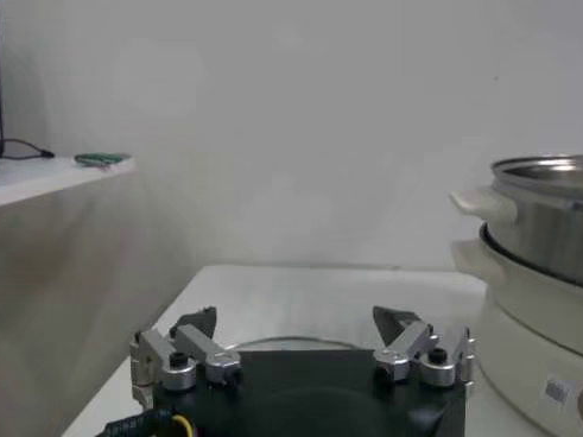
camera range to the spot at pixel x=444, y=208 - 69 centimetres.
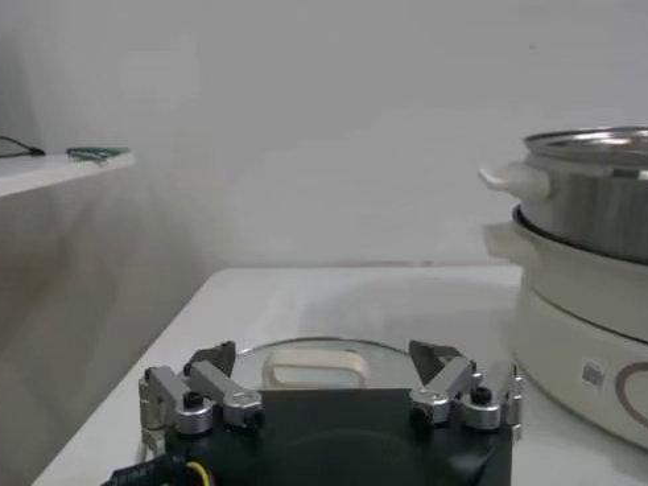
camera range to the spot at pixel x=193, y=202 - 74 centimetres.
